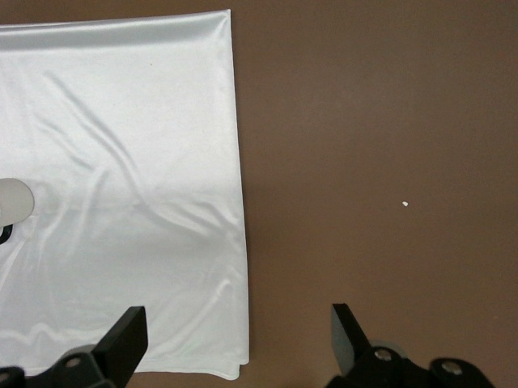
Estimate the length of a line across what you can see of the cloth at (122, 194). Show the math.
Actual span ~ 41.2 cm
Edge pixels: (34, 194), (242, 194)
Span in the image = 242 - 34 = 208 px
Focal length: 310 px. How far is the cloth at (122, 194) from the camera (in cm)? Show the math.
Depth = focal length * actual span / span in the image = 310 * 41.2 / 208 = 61.4 cm
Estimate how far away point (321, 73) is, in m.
0.55
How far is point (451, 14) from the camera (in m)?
0.52
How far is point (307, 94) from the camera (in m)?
0.55
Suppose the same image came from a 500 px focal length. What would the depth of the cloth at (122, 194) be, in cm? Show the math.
Depth = focal length * actual span / span in the image = 500 * 41.2 / 208 = 99.0 cm
